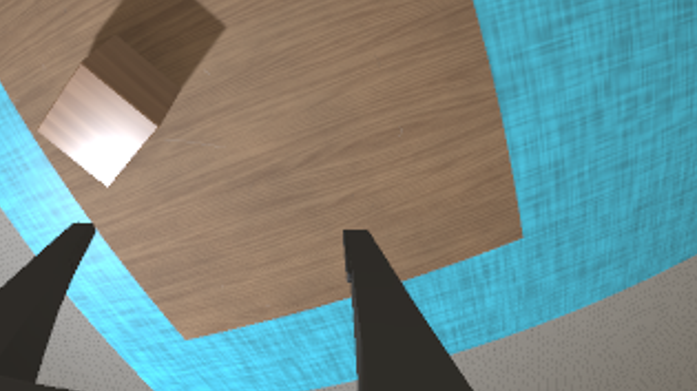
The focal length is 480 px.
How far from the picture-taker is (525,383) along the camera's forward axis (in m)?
1.713

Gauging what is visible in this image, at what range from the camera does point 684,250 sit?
0.444 meters

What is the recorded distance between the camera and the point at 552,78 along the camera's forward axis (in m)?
0.318

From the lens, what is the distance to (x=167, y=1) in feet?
0.864

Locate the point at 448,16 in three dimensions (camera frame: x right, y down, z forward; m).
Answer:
(0.065, -0.112, 0.287)

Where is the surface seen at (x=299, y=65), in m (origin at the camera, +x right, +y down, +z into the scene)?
(-0.030, -0.082, 0.296)

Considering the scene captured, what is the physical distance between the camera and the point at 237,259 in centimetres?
38.2

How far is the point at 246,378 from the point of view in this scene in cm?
47.8

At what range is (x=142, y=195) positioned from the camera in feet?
1.116

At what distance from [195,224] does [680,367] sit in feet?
8.245

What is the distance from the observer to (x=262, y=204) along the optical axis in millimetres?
353
